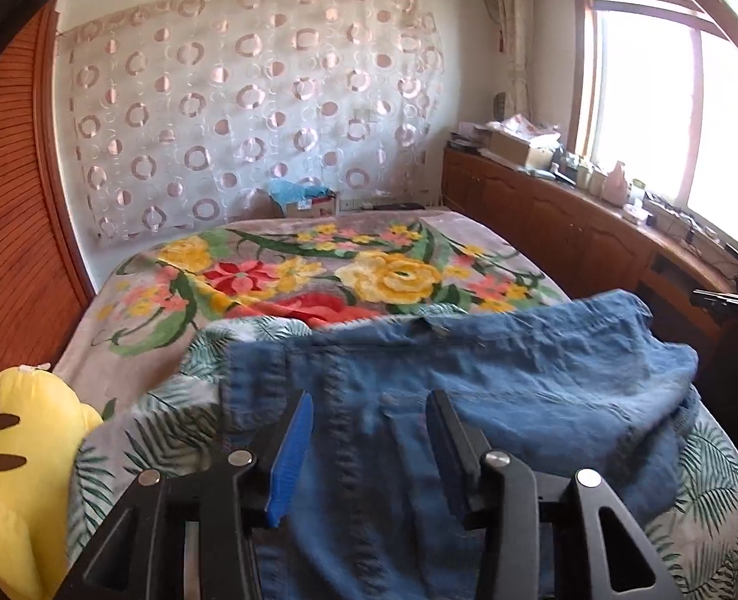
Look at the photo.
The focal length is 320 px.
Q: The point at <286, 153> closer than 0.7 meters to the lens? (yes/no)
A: no
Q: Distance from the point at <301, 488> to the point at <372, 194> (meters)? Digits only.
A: 1.90
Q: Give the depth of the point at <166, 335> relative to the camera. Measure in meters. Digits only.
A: 0.59
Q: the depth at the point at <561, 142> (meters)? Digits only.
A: 1.45
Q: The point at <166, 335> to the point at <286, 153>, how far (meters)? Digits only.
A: 1.35
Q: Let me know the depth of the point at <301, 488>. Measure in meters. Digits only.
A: 0.16
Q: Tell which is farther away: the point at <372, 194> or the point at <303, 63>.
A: point at <372, 194>
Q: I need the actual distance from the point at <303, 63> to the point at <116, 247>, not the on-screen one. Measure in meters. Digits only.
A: 1.47
